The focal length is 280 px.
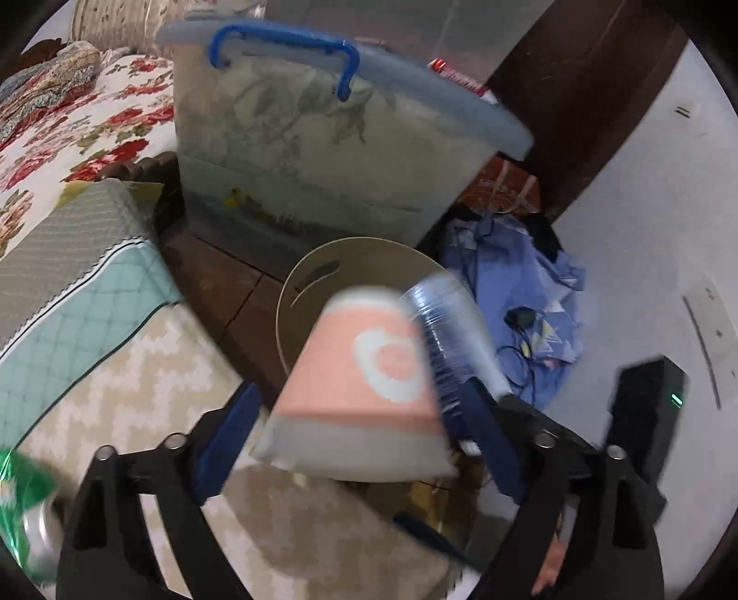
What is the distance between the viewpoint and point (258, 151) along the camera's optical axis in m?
0.271

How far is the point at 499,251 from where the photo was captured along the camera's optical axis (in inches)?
23.30

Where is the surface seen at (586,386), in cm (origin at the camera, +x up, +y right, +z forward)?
(-17.6, 52.4, 49.0)

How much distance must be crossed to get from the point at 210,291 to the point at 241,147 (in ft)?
0.812

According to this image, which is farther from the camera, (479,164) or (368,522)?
(479,164)

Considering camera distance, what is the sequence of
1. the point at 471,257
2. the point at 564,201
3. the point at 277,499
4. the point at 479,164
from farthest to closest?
the point at 564,201, the point at 471,257, the point at 479,164, the point at 277,499

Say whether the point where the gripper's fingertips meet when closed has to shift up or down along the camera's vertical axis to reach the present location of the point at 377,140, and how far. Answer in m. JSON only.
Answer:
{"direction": "up", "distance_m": 0.194}

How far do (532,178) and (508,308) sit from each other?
21.87 inches

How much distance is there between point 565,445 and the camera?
6.1cm

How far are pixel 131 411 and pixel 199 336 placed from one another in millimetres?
73

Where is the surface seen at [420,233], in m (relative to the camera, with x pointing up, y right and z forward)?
(0.097, 0.074, 0.342)

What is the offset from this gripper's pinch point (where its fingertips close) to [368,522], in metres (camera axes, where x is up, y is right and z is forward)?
(-0.094, 0.004, 0.007)

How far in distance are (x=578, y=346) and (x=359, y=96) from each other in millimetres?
688

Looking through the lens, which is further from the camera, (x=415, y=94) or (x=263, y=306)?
(x=263, y=306)

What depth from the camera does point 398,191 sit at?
10.90 inches

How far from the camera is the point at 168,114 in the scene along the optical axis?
41.3 centimetres

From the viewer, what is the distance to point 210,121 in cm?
24.9

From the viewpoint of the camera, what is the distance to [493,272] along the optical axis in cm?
56.1

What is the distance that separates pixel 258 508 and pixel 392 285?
0.868ft

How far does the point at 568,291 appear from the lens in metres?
0.601

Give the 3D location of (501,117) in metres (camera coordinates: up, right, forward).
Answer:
(0.160, 0.116, 0.173)

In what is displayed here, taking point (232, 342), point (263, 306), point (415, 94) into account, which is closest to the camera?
point (415, 94)

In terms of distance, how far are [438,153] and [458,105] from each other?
0.060 metres

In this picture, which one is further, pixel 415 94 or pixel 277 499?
pixel 415 94

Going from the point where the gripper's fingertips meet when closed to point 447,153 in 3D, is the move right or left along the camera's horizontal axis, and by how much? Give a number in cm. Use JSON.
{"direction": "right", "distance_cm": 8.0}

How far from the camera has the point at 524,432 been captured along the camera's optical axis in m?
0.071

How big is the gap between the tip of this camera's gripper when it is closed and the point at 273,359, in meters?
0.317
